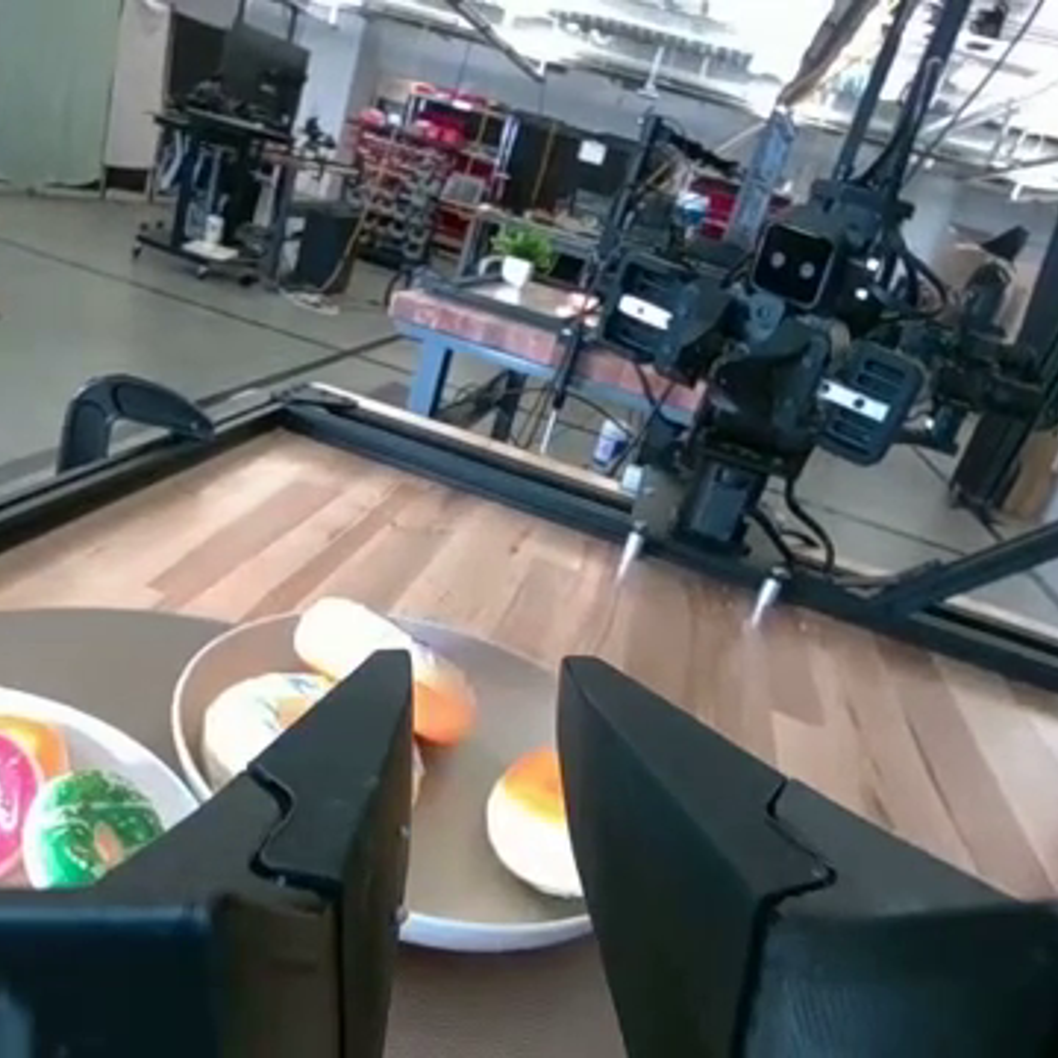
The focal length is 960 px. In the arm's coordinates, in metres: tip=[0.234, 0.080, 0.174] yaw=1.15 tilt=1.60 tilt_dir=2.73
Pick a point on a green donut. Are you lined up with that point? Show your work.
Green donut: at (95, 821)
Going straight down, the gripper lands: below the image
Error right in the image: about -0.076 m
Error up in the image: about 0.137 m
Image right, in the arm's axes = (cos(yaw), sin(yaw)) = (cos(1.15), sin(1.15)) = (0.408, 0.913)
Image up, in the arm's axes = (-sin(yaw), cos(yaw)) = (-0.913, 0.408)
Move = error right * image right + error up * image up = -0.076 * (0.408, 0.913) + 0.137 * (-0.913, 0.408) = (-0.156, -0.013) m
Target = tip + move = (0.234, 0.080) + (-0.156, -0.013) = (0.078, 0.067) m
Distance to move = sqrt((-0.156)^2 + (-0.013)^2) = 0.157 m
Lined up (within 0.02 m)? 0.157 >= 0.02, so no
